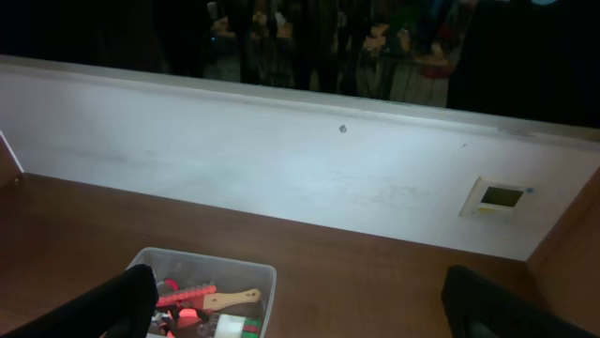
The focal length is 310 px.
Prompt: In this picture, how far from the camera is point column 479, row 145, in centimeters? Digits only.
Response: 68.3

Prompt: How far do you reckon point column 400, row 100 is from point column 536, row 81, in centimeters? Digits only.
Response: 26.6

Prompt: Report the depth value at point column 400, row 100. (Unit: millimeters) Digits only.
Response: 687

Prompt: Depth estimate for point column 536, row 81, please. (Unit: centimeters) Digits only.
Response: 61.4

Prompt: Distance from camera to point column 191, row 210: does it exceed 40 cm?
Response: yep

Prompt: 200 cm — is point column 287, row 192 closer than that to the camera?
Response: yep

